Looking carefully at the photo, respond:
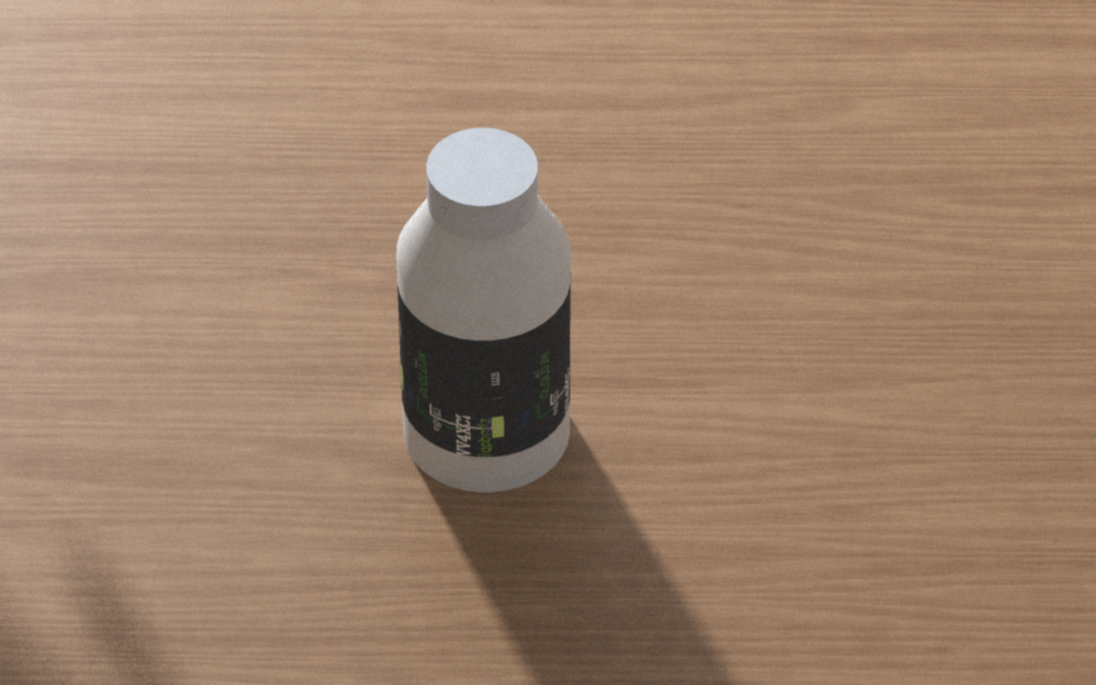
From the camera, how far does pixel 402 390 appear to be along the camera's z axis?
3.917 feet

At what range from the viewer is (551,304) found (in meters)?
1.151

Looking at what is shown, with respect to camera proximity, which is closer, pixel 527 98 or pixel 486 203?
pixel 486 203

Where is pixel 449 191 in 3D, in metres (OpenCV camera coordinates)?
(-0.026, -0.040, 1.127)

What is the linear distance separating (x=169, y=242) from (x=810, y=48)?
0.214 meters

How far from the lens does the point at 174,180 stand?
4.202 feet

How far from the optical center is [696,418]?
3.983 feet

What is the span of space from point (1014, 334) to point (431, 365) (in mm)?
185

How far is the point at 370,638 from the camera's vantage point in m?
1.158

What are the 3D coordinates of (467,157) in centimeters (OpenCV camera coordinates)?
(-2.2, -5.0, 113.6)

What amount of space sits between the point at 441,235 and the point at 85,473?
137 millimetres

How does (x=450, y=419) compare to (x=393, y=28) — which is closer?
(x=450, y=419)

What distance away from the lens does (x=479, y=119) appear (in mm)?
1299

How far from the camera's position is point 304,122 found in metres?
1.298

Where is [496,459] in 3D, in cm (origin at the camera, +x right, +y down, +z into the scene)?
(-1.5, 3.3, 118.5)

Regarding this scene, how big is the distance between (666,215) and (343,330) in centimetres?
10.7

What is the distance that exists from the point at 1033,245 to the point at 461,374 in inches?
7.92

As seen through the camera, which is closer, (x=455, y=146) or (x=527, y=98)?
(x=455, y=146)

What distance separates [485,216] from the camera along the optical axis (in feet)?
3.695

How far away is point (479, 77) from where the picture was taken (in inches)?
51.65

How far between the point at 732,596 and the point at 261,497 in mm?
137
